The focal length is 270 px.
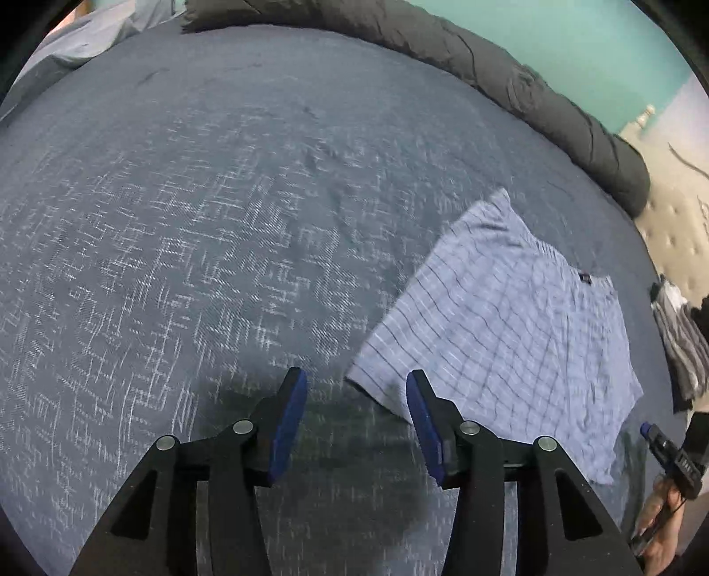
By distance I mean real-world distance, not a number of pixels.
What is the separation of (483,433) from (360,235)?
15.1cm

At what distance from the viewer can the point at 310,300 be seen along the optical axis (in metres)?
0.158

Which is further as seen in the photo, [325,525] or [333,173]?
[333,173]

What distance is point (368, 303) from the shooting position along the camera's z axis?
0.560ft

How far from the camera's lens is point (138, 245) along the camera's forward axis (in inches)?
5.14

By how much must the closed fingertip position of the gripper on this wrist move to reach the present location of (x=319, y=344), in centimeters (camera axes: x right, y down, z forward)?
(-2.0, -1.0, 2.0)

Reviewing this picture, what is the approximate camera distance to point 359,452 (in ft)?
0.435

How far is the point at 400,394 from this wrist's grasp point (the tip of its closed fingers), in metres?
0.041

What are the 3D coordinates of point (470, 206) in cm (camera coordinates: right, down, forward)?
(11.8, -9.6, 25.2)

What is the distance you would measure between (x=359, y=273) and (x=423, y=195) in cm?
11.3

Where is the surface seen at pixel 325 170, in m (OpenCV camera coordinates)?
(-0.024, -0.106, 0.204)

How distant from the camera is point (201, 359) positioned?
124 millimetres

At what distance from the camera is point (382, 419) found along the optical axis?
14.4cm

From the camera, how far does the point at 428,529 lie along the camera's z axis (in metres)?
0.121

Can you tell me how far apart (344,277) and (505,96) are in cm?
80.6

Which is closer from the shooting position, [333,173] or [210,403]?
[210,403]

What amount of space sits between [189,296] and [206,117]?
19.5cm

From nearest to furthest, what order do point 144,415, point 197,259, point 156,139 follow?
point 144,415 < point 197,259 < point 156,139

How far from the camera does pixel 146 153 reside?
156 millimetres

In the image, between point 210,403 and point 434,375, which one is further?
point 434,375

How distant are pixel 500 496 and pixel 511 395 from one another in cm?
15.9

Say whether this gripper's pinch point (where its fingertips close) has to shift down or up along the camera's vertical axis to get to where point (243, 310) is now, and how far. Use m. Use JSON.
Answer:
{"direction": "up", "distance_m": 0.029}

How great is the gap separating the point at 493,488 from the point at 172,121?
0.334 m

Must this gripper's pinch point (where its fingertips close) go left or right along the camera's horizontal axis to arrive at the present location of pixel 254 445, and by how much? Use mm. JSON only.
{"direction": "left", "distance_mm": 30}

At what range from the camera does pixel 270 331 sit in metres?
0.144

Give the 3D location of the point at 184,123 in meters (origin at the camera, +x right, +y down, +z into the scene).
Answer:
(-0.165, -0.170, 0.183)

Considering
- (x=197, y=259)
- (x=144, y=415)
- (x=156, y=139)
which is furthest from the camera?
(x=156, y=139)
